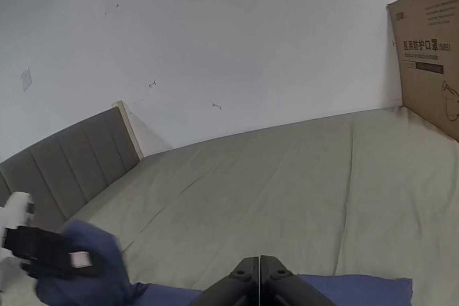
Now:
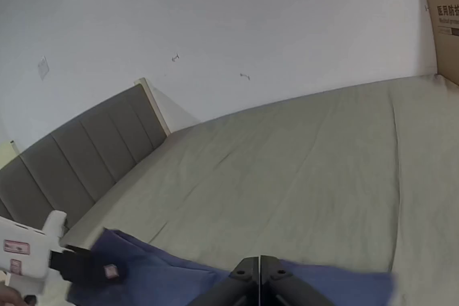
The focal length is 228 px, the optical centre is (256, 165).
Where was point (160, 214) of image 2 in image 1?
[128, 234]
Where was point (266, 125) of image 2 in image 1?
[232, 154]
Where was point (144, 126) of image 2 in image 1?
[118, 148]
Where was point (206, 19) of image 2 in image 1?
[183, 49]
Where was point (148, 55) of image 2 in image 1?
[127, 78]
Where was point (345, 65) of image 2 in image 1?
[312, 98]
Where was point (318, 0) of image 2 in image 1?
[289, 35]
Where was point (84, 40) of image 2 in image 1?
[68, 57]
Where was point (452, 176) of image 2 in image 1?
[401, 203]
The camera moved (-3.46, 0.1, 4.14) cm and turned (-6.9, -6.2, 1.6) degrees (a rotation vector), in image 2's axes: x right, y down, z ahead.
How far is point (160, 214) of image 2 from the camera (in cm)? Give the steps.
Same point in image 1: (128, 234)
Lens distortion: too large to triangulate
Depth by eye ≈ 54.8 cm
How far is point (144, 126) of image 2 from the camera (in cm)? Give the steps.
Same point in image 1: (118, 148)
Lens distortion: too large to triangulate
Depth by eye ≈ 114.6 cm
